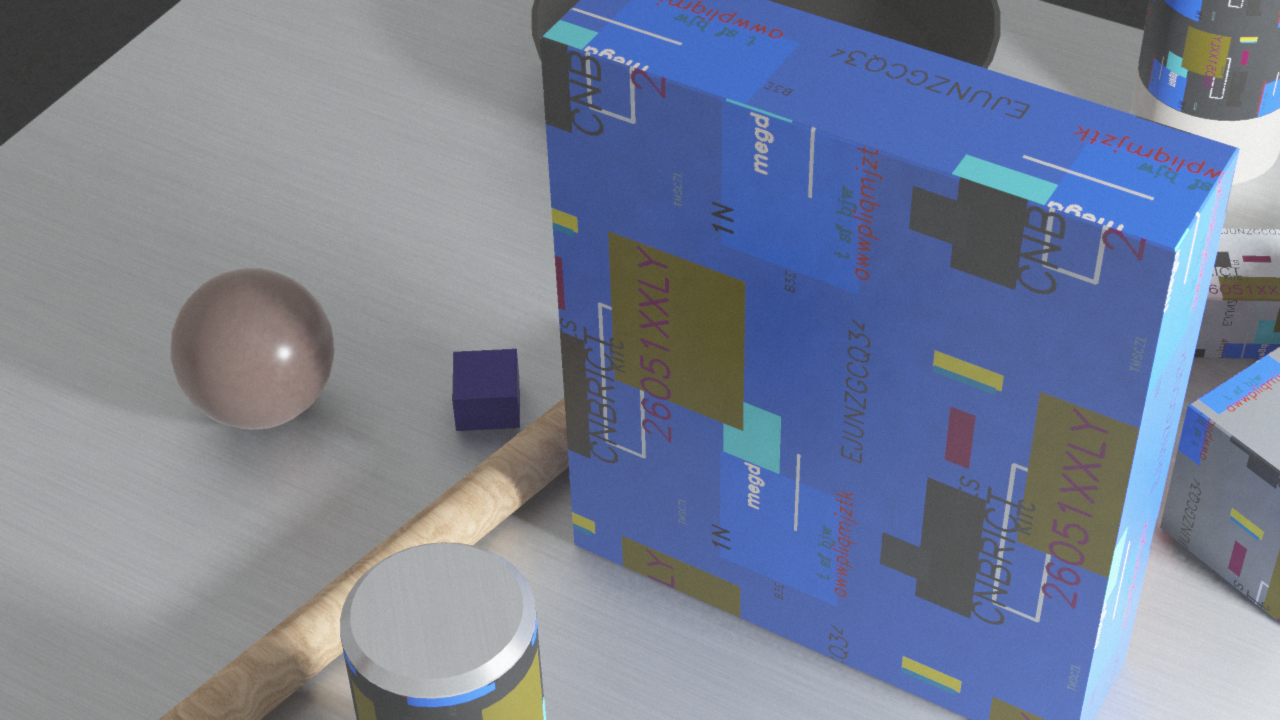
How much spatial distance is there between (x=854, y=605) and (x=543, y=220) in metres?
0.31

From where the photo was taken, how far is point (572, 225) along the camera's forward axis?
0.75 metres

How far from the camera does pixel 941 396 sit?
709mm

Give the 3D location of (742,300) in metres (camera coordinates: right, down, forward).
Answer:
(0.036, -0.021, 0.731)

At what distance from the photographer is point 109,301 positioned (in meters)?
1.00

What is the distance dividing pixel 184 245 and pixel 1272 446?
1.708ft

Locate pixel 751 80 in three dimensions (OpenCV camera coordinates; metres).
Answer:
(0.036, -0.091, 0.682)

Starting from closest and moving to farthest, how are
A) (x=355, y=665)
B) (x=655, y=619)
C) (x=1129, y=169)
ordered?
(x=1129, y=169) → (x=355, y=665) → (x=655, y=619)

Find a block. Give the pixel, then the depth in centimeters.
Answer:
(486, 389), 92.0 centimeters

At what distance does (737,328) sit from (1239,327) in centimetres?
30.6

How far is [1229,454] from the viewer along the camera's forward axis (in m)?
0.82

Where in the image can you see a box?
[872, 340]

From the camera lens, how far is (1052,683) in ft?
2.54

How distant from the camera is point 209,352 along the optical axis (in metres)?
0.89

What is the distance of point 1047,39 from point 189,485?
0.52m

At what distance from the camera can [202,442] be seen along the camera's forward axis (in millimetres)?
931

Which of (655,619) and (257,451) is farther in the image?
(257,451)

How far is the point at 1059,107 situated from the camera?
0.67 meters
